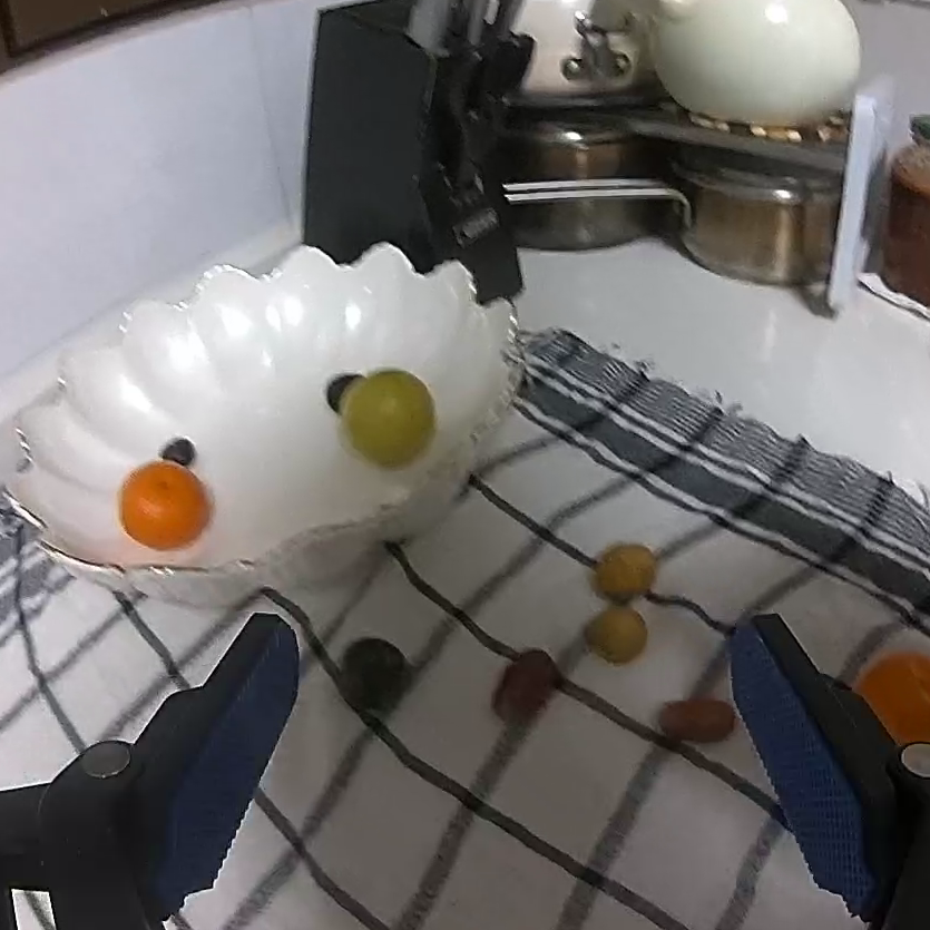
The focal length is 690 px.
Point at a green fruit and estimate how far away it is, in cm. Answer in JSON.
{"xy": [389, 411], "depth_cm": 33.3}
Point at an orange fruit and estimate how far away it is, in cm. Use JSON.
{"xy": [909, 693], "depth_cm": 20.4}
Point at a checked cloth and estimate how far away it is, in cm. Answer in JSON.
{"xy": [457, 919], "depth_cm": 18.8}
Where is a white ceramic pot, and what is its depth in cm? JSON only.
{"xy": [747, 33], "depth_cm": 36.6}
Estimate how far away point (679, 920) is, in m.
0.18
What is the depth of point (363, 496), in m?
0.34
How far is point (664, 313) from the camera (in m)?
0.48
